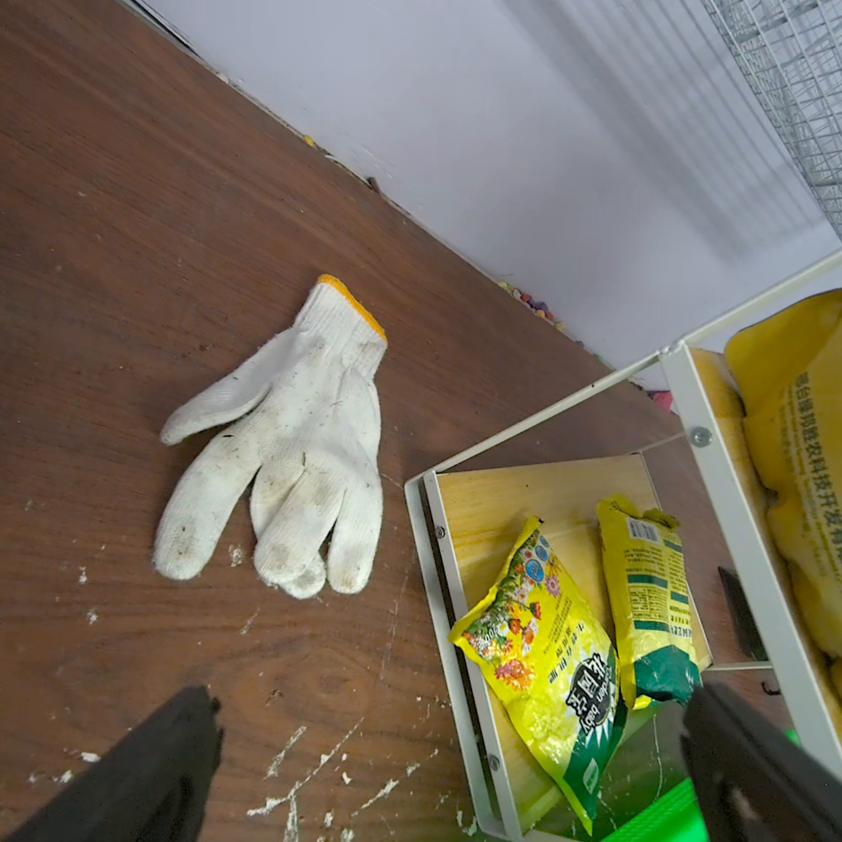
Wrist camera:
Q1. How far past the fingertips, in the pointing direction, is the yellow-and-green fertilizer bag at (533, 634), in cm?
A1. 14.7 cm

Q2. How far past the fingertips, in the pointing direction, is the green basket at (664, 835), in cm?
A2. 9.1 cm

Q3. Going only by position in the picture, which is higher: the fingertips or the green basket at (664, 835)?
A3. the fingertips

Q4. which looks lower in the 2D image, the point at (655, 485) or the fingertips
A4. the fingertips

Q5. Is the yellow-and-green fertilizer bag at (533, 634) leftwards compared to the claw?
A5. no

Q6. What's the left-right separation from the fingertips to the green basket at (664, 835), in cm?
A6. right 12.6 cm

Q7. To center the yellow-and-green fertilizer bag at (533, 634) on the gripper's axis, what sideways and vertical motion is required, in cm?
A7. right 5.3 cm and down 14.3 cm

